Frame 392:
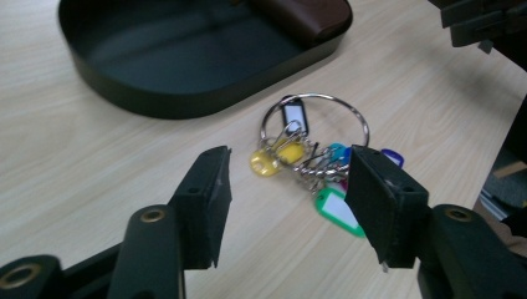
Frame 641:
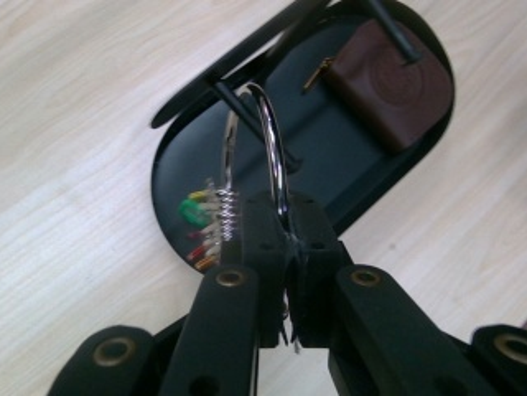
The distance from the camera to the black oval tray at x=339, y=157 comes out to 32 centimetres.
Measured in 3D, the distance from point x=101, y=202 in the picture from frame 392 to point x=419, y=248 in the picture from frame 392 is 16 centimetres.
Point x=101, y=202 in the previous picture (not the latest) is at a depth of 16 centimetres.
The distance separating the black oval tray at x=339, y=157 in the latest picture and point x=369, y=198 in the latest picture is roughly 5 centimetres.
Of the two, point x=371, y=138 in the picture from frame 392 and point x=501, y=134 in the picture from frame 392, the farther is point x=501, y=134 in the picture from frame 392.
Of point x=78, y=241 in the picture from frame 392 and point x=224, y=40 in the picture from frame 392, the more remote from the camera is point x=224, y=40 in the picture from frame 392.
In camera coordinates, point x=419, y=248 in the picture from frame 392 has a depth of 7 centimetres.
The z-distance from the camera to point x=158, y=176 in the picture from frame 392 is 18 centimetres.
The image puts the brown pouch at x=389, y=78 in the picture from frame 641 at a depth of 31 centimetres.
